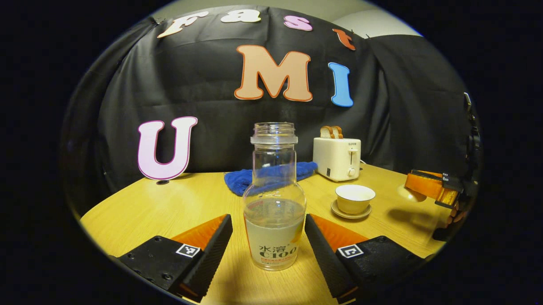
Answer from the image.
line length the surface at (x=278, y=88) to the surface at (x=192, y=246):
24.7in
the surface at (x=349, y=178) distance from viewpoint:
16.7in
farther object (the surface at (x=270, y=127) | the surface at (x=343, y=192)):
The surface at (x=343, y=192)
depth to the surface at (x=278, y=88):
21.9in
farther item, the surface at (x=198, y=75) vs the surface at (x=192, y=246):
The surface at (x=198, y=75)
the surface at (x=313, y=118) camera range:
24.8in
